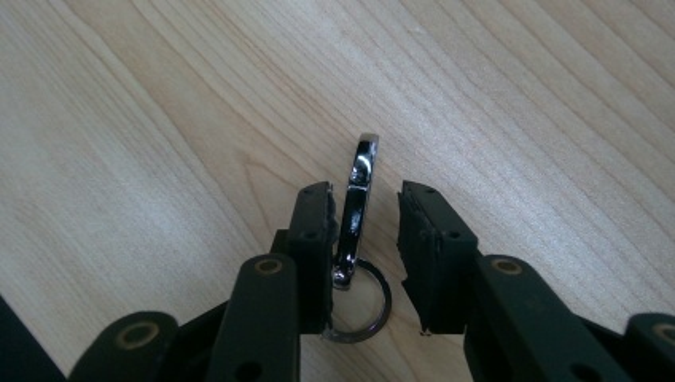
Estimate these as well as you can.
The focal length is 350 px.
The real-world distance between the surface at column 19, row 62 and the chrome carabiner clip @ column 355, row 202 is approximately 0.141 metres.
The distance between the lens and the chrome carabiner clip @ column 355, row 202 is 0.086 metres.
The surface at column 109, row 311 lies at roughly 0.123 metres from the camera.
Of the surface at column 354, row 169 and the surface at column 527, row 228, the one with the larger depth is the surface at column 527, row 228.
Between the surface at column 303, row 282 and the surface at column 24, row 280, the one more in the foreground is the surface at column 303, row 282.
The surface at column 245, row 69 appears at a camera distance of 0.123 metres.
From the viewpoint of this photo, the surface at column 19, row 62 is 0.129 metres away.
